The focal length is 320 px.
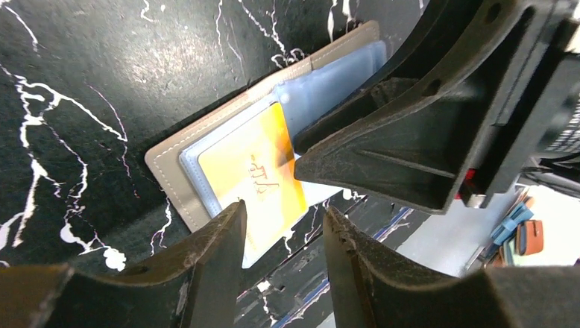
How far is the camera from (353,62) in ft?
0.65

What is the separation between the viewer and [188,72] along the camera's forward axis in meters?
0.14

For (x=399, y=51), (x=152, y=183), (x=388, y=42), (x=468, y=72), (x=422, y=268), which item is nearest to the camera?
(x=422, y=268)

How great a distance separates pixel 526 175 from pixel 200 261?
832mm

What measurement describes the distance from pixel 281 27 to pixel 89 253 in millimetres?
143

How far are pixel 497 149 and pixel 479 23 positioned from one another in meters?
0.06

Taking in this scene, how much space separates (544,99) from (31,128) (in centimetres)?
19.3

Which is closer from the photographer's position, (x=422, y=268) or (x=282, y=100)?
(x=422, y=268)

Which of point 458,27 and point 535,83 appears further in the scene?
point 458,27

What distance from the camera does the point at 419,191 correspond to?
0.17m

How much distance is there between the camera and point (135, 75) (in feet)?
0.42

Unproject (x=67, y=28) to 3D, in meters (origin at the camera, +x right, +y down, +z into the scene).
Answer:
(-0.077, -0.047, 0.110)

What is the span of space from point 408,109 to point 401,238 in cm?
27.8

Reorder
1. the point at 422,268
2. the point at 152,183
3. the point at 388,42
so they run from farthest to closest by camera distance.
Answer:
the point at 388,42 > the point at 152,183 > the point at 422,268

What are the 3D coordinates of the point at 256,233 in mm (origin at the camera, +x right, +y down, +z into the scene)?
(-20, 43, 199)

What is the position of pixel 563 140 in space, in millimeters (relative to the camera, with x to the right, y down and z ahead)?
(125, -11, 147)

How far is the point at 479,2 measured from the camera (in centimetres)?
15.2

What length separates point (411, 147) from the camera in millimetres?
158

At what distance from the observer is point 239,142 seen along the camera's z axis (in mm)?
170

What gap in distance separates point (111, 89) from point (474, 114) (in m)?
0.15

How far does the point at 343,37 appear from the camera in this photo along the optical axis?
195 mm

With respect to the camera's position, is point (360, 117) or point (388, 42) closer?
point (360, 117)

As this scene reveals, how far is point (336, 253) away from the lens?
9.9 centimetres
